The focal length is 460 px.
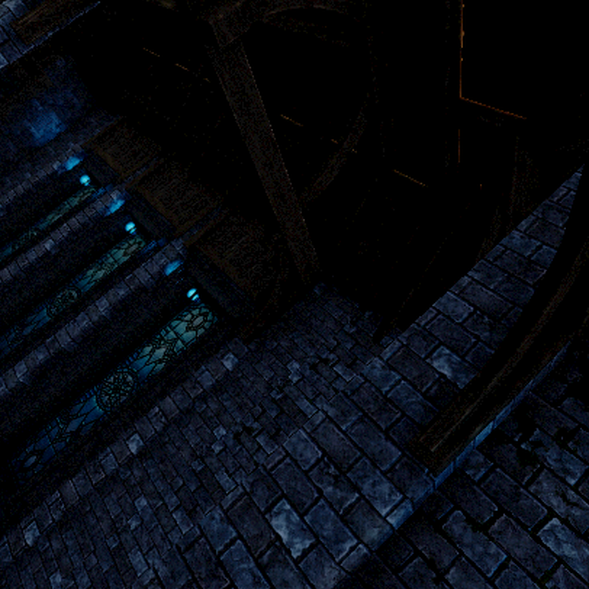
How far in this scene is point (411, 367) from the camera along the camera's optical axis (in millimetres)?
3251

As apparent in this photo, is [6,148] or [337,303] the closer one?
[337,303]

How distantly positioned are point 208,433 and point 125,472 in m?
1.42

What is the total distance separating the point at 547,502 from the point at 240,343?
17.9 feet

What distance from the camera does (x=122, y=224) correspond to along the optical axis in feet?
35.5

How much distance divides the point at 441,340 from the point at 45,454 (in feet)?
25.2

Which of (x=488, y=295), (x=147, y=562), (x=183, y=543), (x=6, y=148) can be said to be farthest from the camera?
(x=6, y=148)

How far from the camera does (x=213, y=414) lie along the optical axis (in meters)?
7.14

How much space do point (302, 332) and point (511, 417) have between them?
460cm

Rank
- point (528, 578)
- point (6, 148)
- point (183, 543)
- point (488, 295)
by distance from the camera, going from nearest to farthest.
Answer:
point (528, 578), point (183, 543), point (488, 295), point (6, 148)

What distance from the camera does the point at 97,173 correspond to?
12.1 meters

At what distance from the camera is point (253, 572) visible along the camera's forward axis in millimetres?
2757

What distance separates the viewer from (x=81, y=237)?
1100 cm

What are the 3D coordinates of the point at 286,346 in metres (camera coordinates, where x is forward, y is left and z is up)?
(7.51, 0.14, -0.85)

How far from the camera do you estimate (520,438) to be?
10.1ft

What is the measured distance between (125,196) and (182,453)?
22.6 feet

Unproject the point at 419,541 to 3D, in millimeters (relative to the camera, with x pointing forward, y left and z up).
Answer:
(2889, -776, -1543)

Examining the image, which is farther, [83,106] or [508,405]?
[83,106]

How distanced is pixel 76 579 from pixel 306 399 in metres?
4.06

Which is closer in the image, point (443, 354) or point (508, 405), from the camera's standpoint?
point (508, 405)

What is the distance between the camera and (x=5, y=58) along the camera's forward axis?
5917mm

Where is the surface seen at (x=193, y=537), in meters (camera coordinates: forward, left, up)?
(2.96, 0.66, -1.59)

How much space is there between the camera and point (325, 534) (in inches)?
109
